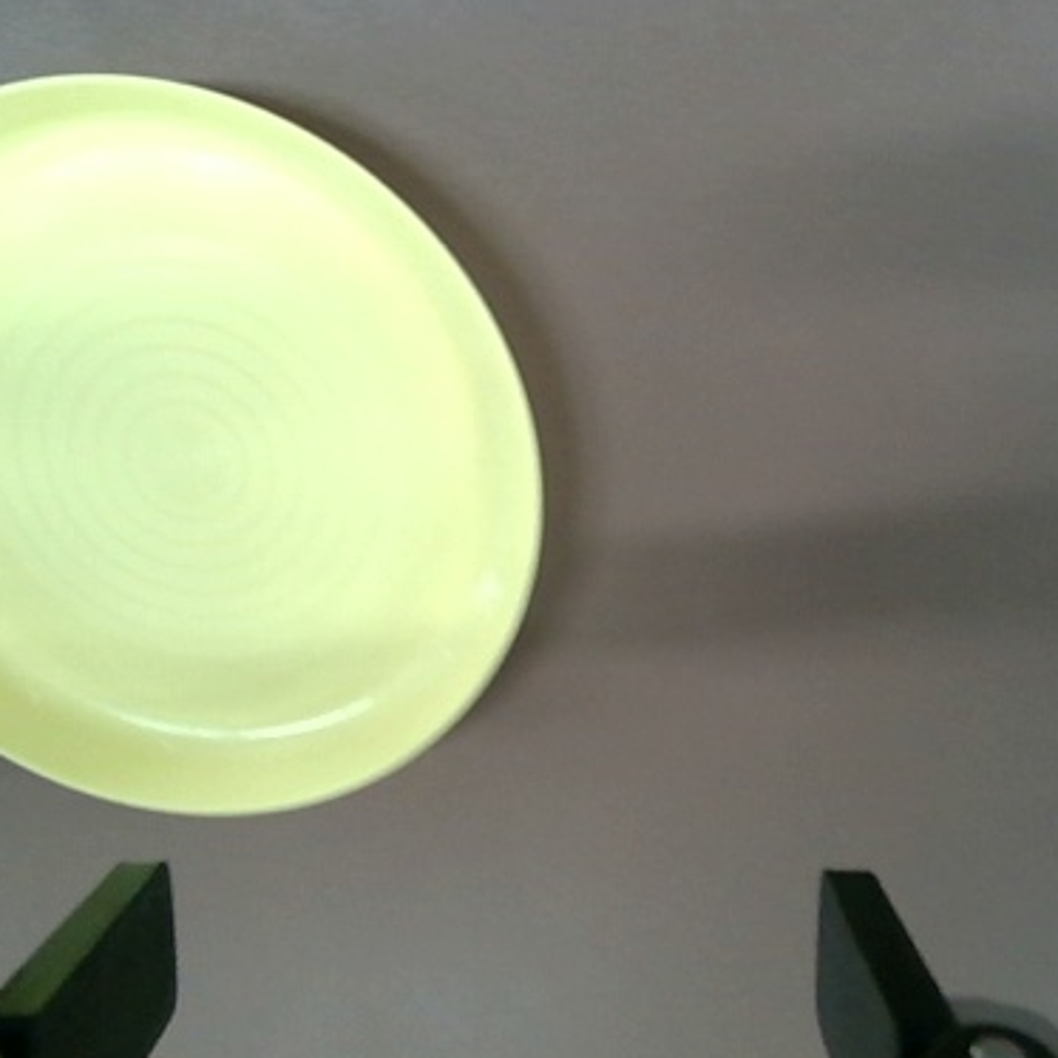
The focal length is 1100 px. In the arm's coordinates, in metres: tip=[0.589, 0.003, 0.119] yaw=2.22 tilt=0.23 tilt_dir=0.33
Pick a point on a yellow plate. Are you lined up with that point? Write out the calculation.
Yellow plate: pixel (154, 435)
Spot straight below the gripper: (569, 565)
Offset right in the image ≈ -0.103 m
Offset up in the image ≈ 0.037 m
Image right, in the arm's axes = (cos(yaw), sin(yaw)) = (cos(2.22), sin(2.22)) = (-0.605, 0.797)
Image up, in the arm's axes = (-sin(yaw), cos(yaw)) = (-0.797, -0.605)
Move = offset right × image right + offset up × image up = -0.103 × (-0.605, 0.797) + 0.037 × (-0.797, -0.605) = (0.033, -0.104) m
Goal = tip + move = (0.589, 0.003) + (0.033, -0.104) = (0.622, -0.101) m
Length of the move = √(0.033² + (-0.104)²) = 0.109 m
Lined up (within 0.02 m)? 0.109 ≥ 0.02, so no
